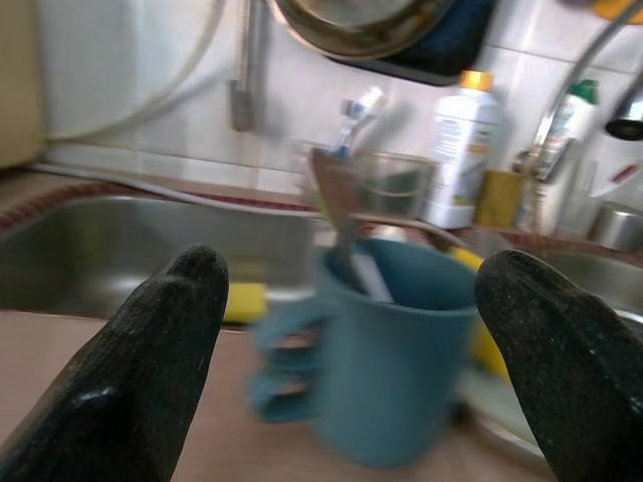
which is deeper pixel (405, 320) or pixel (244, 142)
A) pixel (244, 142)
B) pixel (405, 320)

A

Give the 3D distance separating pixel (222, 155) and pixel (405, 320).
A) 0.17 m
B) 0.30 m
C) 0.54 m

C

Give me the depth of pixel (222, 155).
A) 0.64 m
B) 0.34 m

A

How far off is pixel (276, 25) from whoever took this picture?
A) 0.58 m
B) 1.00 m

A

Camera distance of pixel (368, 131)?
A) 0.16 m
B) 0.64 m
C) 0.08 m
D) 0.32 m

B

